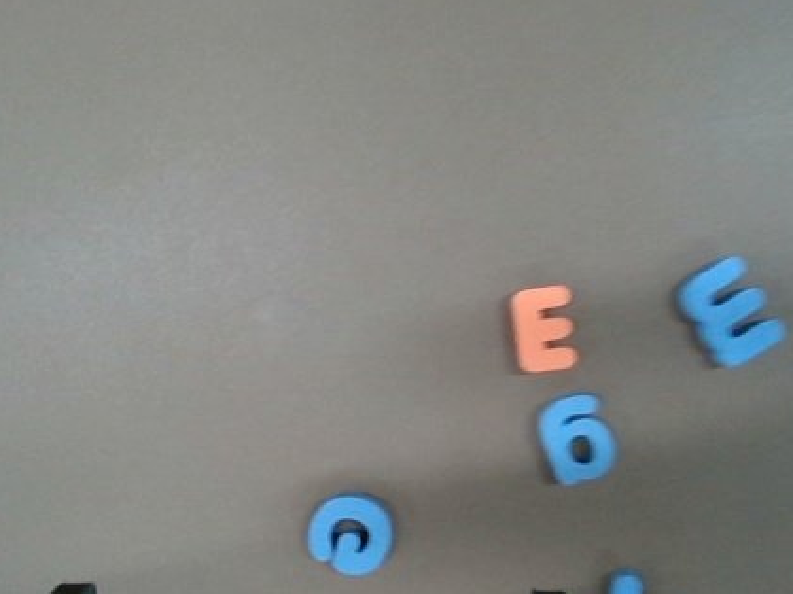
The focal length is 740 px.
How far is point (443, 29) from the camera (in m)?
0.280
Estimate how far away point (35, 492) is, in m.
0.307
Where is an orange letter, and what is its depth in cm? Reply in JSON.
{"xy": [536, 330], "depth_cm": 27.8}
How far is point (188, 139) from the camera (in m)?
0.290
